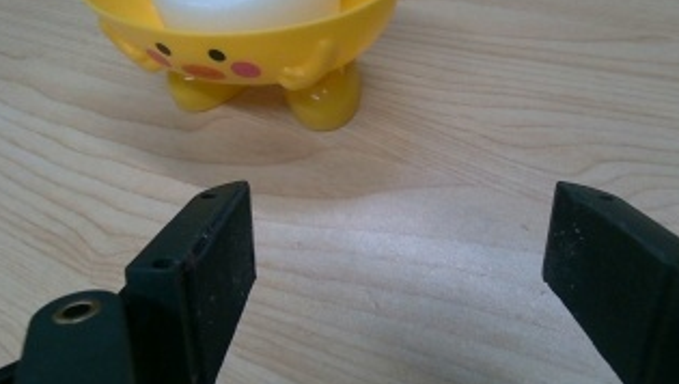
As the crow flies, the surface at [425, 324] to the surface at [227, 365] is 6.4cm.
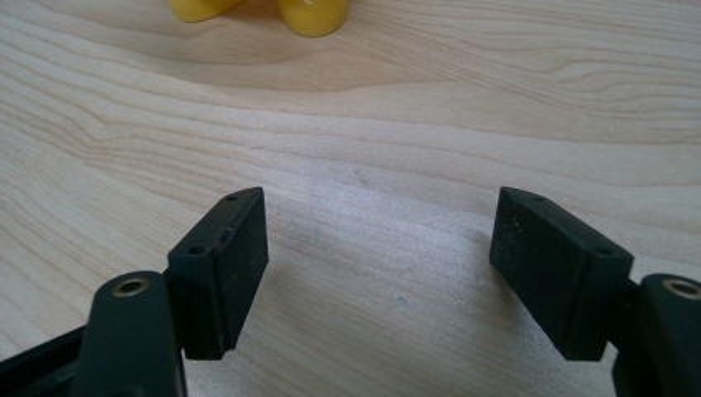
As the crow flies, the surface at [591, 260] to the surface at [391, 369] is 5.6cm.
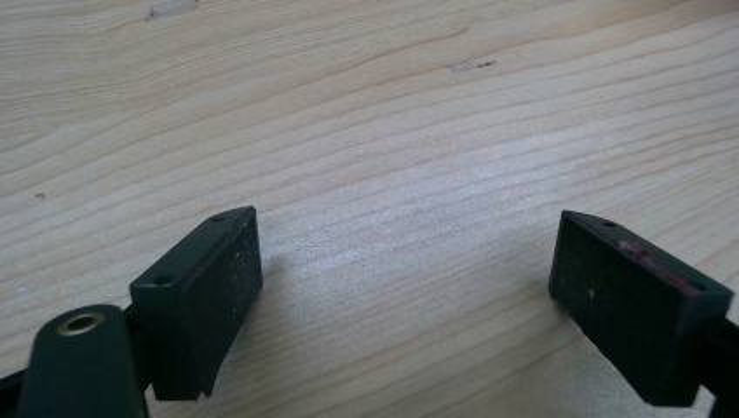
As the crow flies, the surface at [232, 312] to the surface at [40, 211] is 8.4cm.
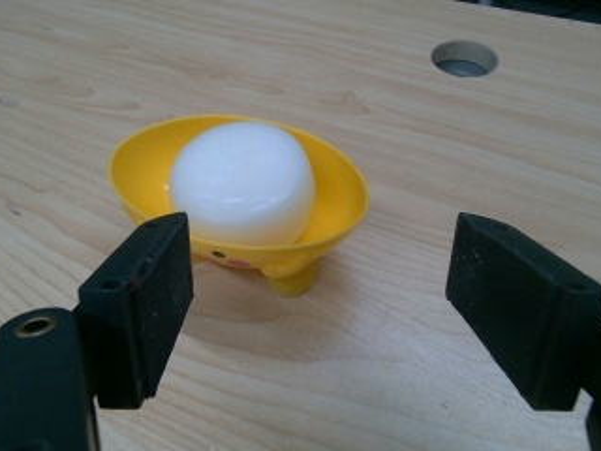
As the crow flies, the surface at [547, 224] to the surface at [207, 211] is 18.6cm.
